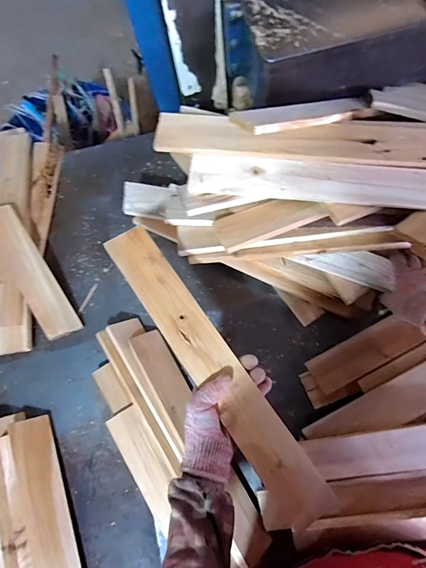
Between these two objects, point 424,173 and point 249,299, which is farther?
point 249,299

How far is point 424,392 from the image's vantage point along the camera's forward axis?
52.3 cm

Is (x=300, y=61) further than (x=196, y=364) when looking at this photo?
Yes

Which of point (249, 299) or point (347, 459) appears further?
point (249, 299)

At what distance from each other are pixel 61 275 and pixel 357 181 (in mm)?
640

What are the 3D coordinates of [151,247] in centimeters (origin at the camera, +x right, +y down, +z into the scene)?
(-9.6, -5.6, 54.0)

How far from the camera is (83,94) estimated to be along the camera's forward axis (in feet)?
3.87

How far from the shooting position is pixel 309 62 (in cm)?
58.8

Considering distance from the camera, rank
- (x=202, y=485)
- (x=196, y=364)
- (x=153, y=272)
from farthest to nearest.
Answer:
(x=153, y=272)
(x=196, y=364)
(x=202, y=485)

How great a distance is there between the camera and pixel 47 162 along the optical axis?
2.749 feet

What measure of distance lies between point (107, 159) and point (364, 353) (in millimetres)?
723

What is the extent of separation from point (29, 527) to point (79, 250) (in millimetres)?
536

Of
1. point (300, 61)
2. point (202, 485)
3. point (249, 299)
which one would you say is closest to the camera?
point (202, 485)

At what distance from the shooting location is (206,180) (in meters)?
0.61

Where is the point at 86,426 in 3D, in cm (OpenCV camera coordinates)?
(-24.8, 28.1, 66.4)

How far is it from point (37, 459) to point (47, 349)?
206 millimetres

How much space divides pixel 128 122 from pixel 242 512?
1.17m

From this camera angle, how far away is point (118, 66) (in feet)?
5.32

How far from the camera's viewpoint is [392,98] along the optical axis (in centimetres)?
63.3

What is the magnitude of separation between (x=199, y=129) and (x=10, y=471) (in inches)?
27.37

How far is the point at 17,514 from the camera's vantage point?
58.3cm

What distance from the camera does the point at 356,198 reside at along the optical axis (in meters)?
0.60

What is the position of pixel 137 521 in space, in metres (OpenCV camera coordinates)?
(-0.136, 0.434, 0.600)
